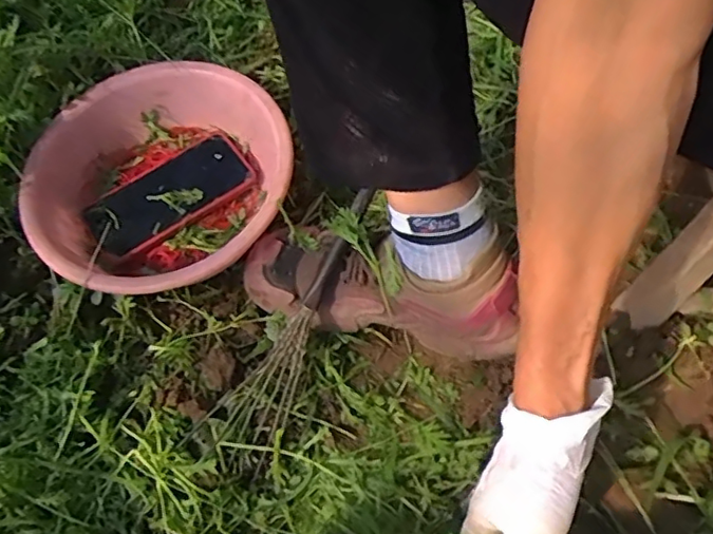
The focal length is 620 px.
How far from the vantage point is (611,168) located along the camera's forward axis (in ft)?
0.99

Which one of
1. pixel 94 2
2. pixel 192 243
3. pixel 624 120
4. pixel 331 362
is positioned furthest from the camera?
pixel 94 2

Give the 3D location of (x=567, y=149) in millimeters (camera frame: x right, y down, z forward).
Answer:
(101, -57, 301)

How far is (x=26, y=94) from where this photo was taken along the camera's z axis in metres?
0.60

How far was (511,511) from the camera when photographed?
361mm

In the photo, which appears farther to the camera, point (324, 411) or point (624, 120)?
point (324, 411)

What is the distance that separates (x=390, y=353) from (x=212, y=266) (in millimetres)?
176

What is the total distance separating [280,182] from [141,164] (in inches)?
7.75

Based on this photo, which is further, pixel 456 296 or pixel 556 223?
pixel 456 296

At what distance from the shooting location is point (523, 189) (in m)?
0.33

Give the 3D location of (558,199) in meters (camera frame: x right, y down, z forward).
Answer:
(0.101, -0.034, 0.314)

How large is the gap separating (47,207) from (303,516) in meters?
0.38

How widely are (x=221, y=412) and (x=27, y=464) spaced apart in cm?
15.6

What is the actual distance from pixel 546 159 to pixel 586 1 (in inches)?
2.87

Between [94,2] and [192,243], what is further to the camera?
[94,2]

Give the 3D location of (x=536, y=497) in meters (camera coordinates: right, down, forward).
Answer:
(0.102, 0.131, 0.354)

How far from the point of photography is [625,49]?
0.28m

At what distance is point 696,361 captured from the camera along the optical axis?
521mm

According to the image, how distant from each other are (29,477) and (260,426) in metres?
0.18

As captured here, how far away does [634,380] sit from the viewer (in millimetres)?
529

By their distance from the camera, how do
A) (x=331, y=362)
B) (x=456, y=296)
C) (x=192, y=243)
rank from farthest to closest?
(x=192, y=243)
(x=331, y=362)
(x=456, y=296)

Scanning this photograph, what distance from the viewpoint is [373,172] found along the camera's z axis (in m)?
0.43

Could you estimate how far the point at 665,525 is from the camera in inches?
18.30
